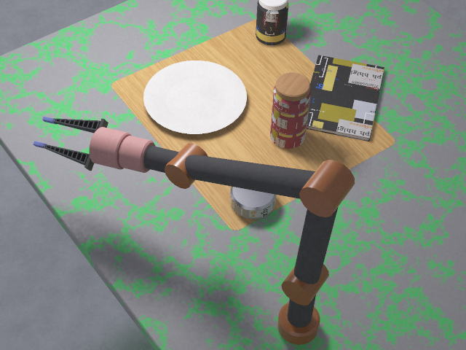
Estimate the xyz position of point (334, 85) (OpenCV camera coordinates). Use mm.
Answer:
(212, -186, 1753)

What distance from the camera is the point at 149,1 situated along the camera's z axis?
1.931 metres

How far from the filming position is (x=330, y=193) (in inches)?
42.19

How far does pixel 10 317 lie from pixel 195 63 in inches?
35.98

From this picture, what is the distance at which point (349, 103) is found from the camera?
5.646ft

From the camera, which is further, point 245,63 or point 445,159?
point 245,63

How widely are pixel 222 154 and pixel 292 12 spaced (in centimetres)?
45.9

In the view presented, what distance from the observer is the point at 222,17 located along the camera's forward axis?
1901mm

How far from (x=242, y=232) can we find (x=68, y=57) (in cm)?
58.7

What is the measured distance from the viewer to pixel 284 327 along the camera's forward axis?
1.362 metres

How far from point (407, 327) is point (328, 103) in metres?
0.520

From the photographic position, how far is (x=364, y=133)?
1669mm

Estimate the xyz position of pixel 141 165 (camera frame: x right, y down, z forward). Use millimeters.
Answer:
(-151, -16, 1386)

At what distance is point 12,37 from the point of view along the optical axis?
115.13 inches

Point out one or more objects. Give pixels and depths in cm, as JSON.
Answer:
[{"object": "book", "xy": [344, 98], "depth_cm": 173.0}, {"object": "jar", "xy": [290, 110], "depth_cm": 156.2}]

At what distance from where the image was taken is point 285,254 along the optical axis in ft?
4.901

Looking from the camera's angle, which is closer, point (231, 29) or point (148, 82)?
point (148, 82)

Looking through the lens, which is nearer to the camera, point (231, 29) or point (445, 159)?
point (445, 159)
